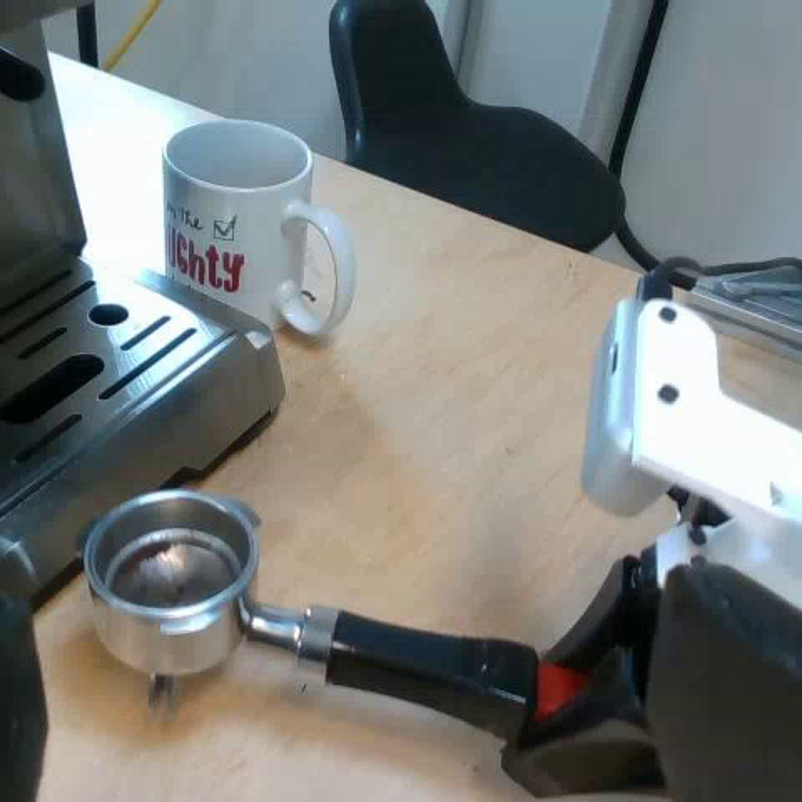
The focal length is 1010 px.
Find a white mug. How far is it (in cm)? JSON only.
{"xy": [243, 223], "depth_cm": 52.5}
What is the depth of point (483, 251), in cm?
67.2
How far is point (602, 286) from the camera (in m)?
0.65
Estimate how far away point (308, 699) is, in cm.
40.2
